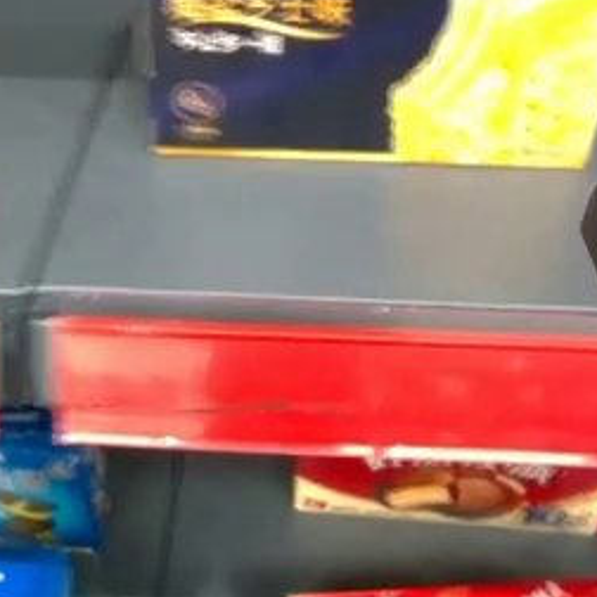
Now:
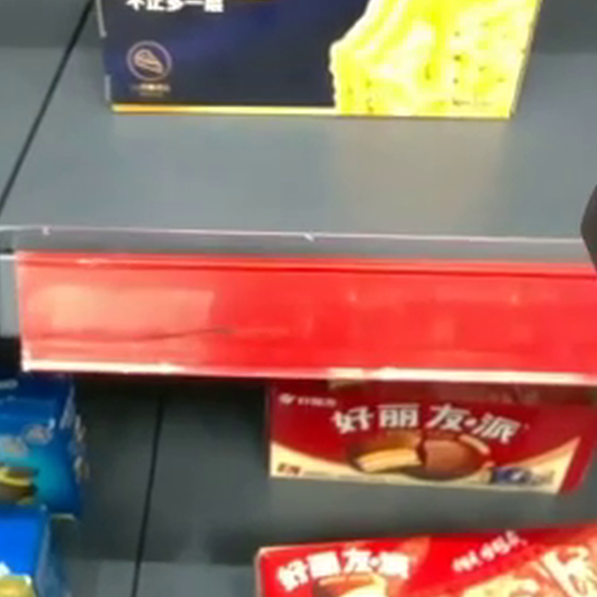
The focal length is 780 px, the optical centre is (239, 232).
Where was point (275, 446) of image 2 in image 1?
[301, 480]
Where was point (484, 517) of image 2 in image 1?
[522, 564]
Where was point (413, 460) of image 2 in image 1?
[445, 498]
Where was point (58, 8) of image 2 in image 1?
[90, 34]
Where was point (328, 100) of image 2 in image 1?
[386, 146]
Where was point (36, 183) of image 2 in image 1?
[76, 237]
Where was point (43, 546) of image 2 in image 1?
[65, 592]
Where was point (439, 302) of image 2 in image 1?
[517, 379]
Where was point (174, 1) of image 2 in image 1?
[230, 42]
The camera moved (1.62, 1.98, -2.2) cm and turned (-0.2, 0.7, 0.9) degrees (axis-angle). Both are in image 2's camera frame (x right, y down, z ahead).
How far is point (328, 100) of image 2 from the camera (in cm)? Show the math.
In image 1: (386, 146)
Lens distortion: small
With the camera's turn undone = (386, 146) rotated by (0.2, -0.7, -0.9) degrees = (375, 141)
Parallax in x = 375 - 328 = 47 px
Pixels from centre = 375 - 239 = 136 px
Depth = (focal length * move right - pixels from centre * move ahead) / parallax = (780 * 1.62 - 136 * (-2.2)) / 47 = (1263.6 - (-299.2)) / 47 = 1562.8 / 47 = 33.3 cm
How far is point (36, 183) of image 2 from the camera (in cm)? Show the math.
In image 1: (76, 237)
Lens distortion: small
With the camera's turn undone = (76, 237) rotated by (0.2, -0.7, -0.9) degrees = (66, 237)
Parallax in y = 237 - 183 = 54 px
Pixels from centre = 237 - 232 = 5 px
Depth = (focal length * move down - pixels from centre * move ahead) / parallax = (780 * 1.98 - 5 * (-2.2)) / 54 = (1544.4 - (-11)) / 54 = 1555.4 / 54 = 28.8 cm
